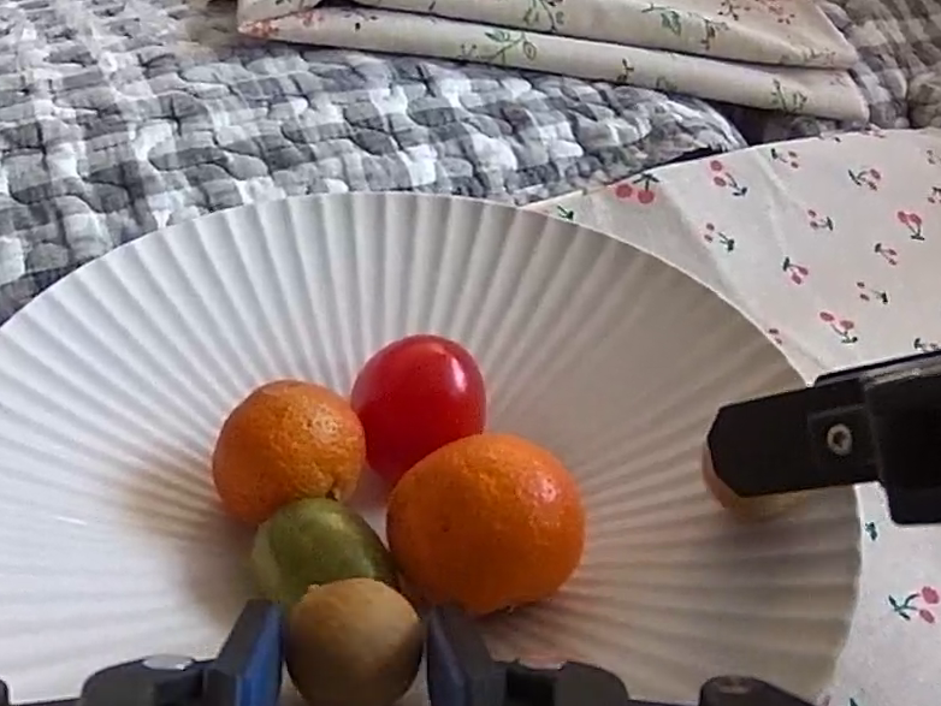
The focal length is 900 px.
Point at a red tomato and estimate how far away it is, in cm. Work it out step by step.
Location: (420, 404)
Opposite edges: (364, 431), (476, 363)
Span in the image = √((476 − 364)² + (431 − 363)²) = 131 px
Physical span ≈ 3.2 cm
Depth = focal length × physical span ÷ span in the image = 900 × 3.2 ÷ 131 = 22.0 cm
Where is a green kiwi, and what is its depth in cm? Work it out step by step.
Location: (320, 549)
Opposite edges: (254, 561), (377, 535)
Span in the image = √((377 − 254)² + (561 − 535)²) = 126 px
Physical span ≈ 2.7 cm
Depth = focal length × physical span ÷ span in the image = 900 × 2.7 ÷ 126 = 19.3 cm
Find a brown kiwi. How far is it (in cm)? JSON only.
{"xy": [354, 647], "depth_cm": 14.3}
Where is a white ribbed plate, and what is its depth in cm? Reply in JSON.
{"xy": [77, 446], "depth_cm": 21.4}
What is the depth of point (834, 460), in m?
0.14
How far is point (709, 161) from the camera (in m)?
0.33
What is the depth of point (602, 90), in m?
0.36
